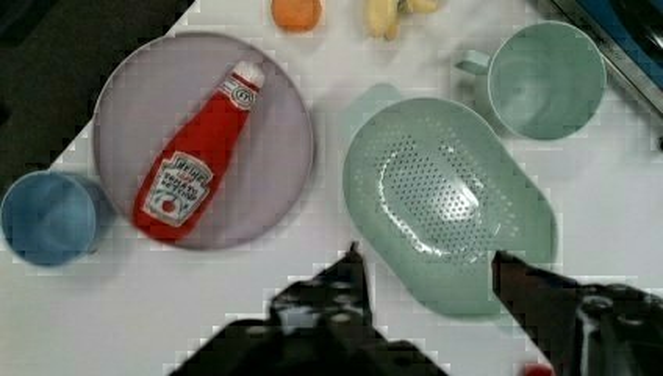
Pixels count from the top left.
Q: Say whether the surface at (585, 353) is located less than 11 inches from the camera that shot this.
A: yep
Q: Estimate the distance from the camera to the surface at (357, 157). Report lengths in inches. A rough figure will do. Digits only.
A: 20
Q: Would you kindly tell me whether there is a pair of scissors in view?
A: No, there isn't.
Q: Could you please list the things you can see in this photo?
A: Ketchup bottle, plate, colander, two cups, small orange object, yellow object, gripper
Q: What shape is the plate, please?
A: Round
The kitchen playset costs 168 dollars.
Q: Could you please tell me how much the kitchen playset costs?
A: The kitchen playset costs 168 dollars.
Q: The surface at (382, 133) from the strainer located at (446, 195), distance? Report lengths in inches. A rough figure will do. Digits only.
A: 4
Q: I want to know how far the strainer located at (446, 195) is from the camera. Report lengths in inches. A rough figure will do. Digits only.
A: 21
